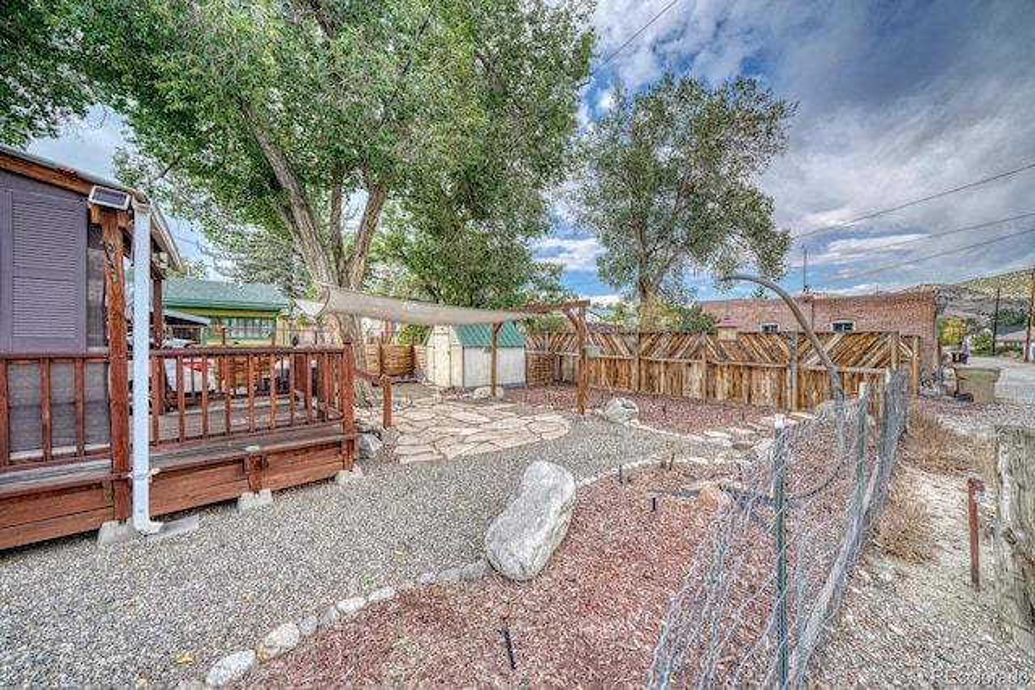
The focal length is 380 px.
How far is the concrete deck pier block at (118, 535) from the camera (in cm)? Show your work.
Endpoints: (97, 543), (136, 531)
Physical size ≈ 28.9 cm
Apparent size = √((136 - 97)² + (543 - 531)²) = 41 px
Depth = focal length × physical size / apparent size = 380 × 28.9 / 41 = 267.9 cm
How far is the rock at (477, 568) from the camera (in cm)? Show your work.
Endpoints: (460, 578), (489, 565)
Physical size ≈ 19.7 cm
Apparent size = √((489 - 460)² + (578 - 565)²) = 32 px
Depth = focal length × physical size / apparent size = 380 × 19.7 / 32 = 233.9 cm
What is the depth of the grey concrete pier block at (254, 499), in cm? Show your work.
Endpoints: (236, 504), (272, 495)
Physical size ≈ 32.5 cm
Apparent size = √((272 - 236)² + (504 - 495)²) = 37 px
Depth = focal length × physical size / apparent size = 380 × 32.5 / 37 = 333.8 cm
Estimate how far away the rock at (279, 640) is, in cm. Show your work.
Endpoints: (258, 652), (299, 629)
Physical size ≈ 22.7 cm
Apparent size = √((299 - 258)² + (652 - 629)²) = 47 px
Depth = focal length × physical size / apparent size = 380 × 22.7 / 47 = 183.5 cm
